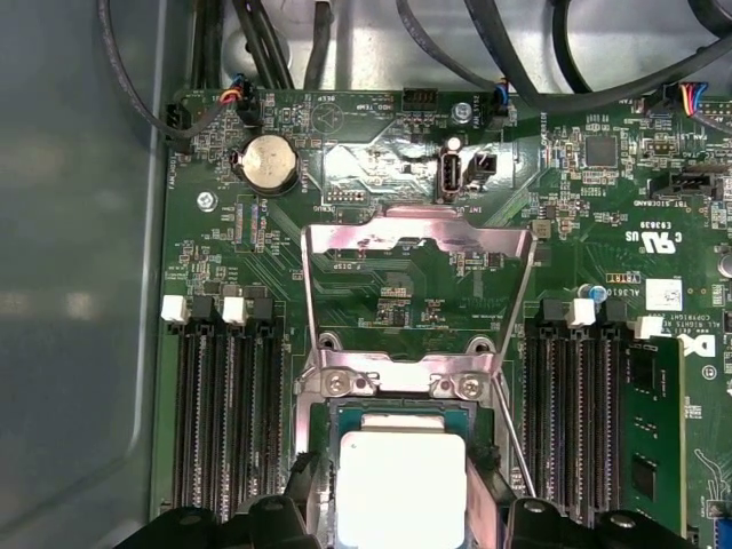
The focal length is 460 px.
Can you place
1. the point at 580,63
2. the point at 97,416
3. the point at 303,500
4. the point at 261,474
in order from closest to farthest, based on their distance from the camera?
the point at 303,500, the point at 97,416, the point at 261,474, the point at 580,63

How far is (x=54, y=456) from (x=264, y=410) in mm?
64

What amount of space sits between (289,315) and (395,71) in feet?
0.354

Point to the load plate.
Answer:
(418, 235)

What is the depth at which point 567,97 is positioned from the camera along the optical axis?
159mm

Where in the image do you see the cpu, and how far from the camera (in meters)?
[402, 485], 0.145 meters

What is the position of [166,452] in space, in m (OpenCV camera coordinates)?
(-0.071, 0.062, 0.162)

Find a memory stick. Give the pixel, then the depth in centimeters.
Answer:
(652,423), 14.1 centimeters

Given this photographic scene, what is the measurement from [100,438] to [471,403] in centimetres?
12.1

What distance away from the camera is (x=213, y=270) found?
0.168 meters

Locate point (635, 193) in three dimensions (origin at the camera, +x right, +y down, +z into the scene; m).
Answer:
(0.100, -0.032, 0.167)

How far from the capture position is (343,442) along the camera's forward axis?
154 millimetres

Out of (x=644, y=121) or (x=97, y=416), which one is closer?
(x=97, y=416)

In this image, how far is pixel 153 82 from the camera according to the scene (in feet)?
0.534

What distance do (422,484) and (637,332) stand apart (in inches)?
3.37

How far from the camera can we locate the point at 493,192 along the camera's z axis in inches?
6.61

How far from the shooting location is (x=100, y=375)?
137 millimetres

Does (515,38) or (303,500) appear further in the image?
(515,38)

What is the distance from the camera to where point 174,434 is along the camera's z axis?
163mm

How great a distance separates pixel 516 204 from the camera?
0.167 meters
